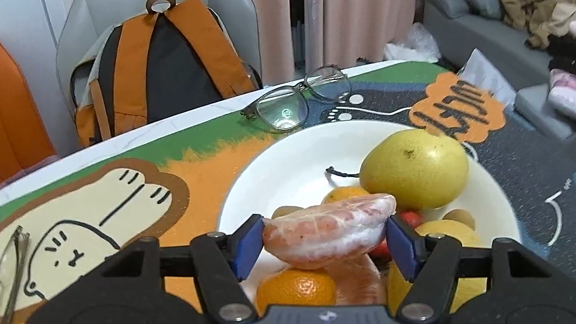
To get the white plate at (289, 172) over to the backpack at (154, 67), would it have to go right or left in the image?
Left.

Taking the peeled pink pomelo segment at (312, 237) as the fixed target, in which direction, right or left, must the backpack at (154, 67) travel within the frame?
Right.

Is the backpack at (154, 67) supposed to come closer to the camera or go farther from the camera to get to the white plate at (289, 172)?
Closer.

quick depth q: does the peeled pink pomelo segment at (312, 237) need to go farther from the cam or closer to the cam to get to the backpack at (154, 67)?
Farther.

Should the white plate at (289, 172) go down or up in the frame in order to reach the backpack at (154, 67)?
Up.

